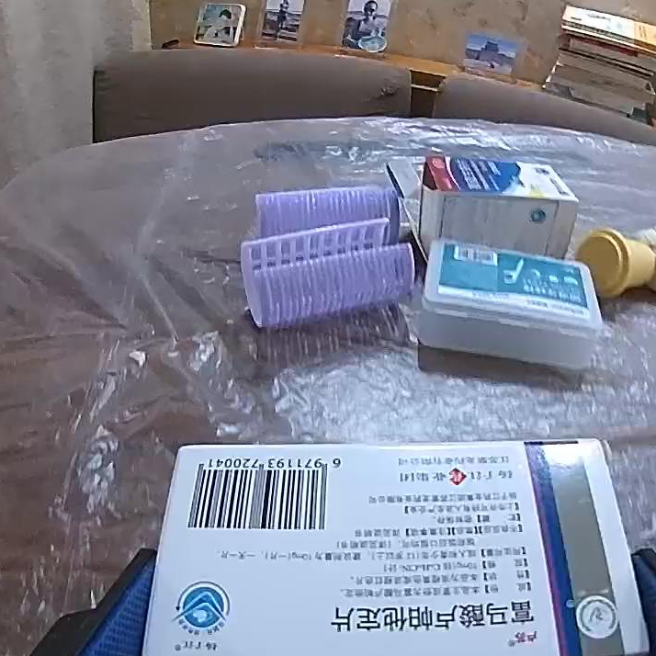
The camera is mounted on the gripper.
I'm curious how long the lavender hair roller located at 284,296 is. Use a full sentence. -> Physically, the lavender hair roller located at 284,296 is about 7.4 centimetres in length.
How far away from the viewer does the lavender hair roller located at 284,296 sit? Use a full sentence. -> The estimated depth of the lavender hair roller located at 284,296 from the camera is 23.2 centimetres.
